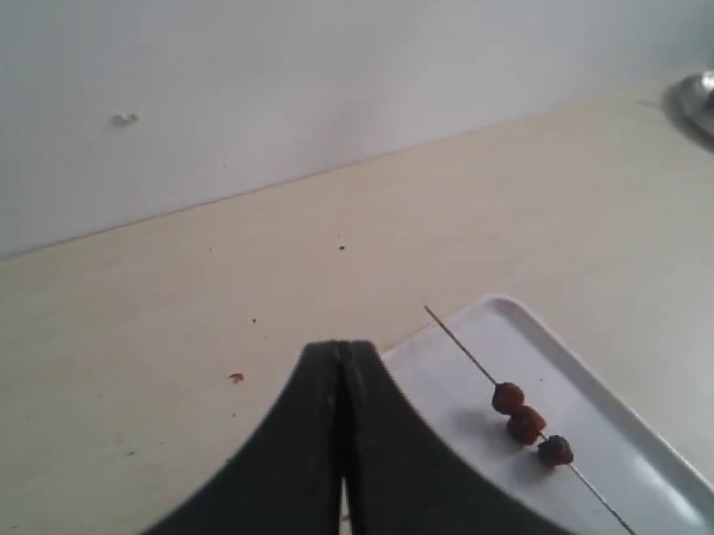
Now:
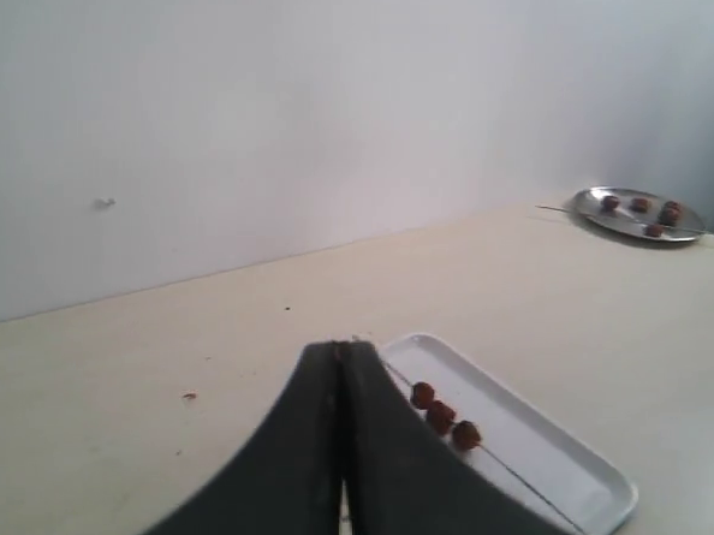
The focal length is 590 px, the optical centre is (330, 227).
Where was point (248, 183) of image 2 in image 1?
[300, 89]
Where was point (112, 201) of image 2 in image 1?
[133, 116]
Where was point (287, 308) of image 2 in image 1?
[342, 247]
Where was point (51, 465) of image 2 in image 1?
[84, 472]
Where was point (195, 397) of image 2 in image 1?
[242, 379]
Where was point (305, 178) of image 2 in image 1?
[371, 80]
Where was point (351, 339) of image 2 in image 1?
[418, 298]
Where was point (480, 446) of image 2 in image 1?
[569, 466]
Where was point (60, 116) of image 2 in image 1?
[54, 14]
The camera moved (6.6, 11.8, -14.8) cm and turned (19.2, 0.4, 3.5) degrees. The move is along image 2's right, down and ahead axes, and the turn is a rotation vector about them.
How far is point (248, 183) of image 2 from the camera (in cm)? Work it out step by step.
In image 1: (300, 89)
Lens distortion: small
Without the rotation = (300, 89) rotated by (-19.2, -0.4, -3.5) degrees = (294, 291)
Shift in y = 291 - 183 = 108 px
Pixels from centre = 291 - 227 = 64 px
Depth = (focal length · move down - pixels from centre · move ahead) / shift = (590 · 11.8 - 64 · (-14.8)) / 108 = (6962 - (-947.2)) / 108 = 7909.2 / 108 = 73.2 cm
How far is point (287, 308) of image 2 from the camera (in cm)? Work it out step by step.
In image 1: (342, 247)
Lens distortion: small
Without the rotation = (342, 247) rotated by (-19.2, -0.4, -3.5) degrees = (346, 454)
Shift in y = 454 - 308 = 146 px
Pixels from centre = 454 - 227 = 227 px
Depth = (focal length · move down - pixels from centre · move ahead) / shift = (590 · 11.8 - 227 · (-14.8)) / 146 = (6962 - (-3359.6)) / 146 = 10321.6 / 146 = 70.7 cm
